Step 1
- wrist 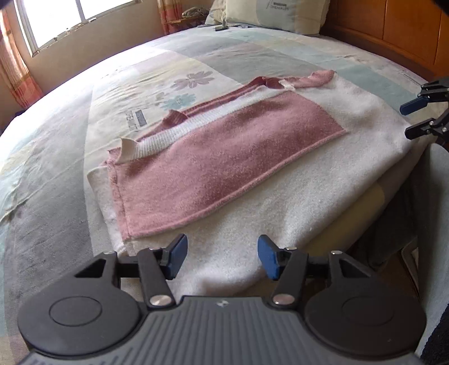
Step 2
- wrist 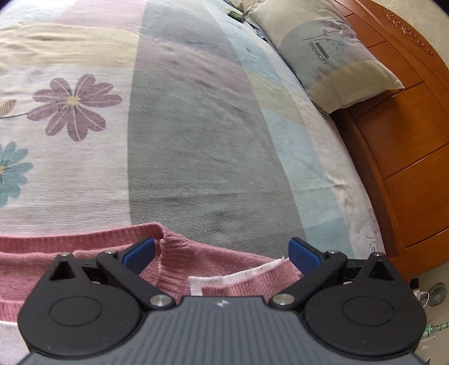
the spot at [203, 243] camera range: 18.5 centimetres.
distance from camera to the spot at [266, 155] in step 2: 30.1 centimetres.
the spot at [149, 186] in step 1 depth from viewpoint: 22.1 centimetres.
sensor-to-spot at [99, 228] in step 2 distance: 13.6 centimetres.
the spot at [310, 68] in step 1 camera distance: 44.5 centimetres.
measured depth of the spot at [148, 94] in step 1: 43.0 centimetres.
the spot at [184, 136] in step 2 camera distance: 22.2 centimetres.
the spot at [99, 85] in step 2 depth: 18.0 centimetres.
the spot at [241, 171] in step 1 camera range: 21.2 centimetres.
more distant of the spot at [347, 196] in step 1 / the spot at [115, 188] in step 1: The spot at [115, 188] in step 1.
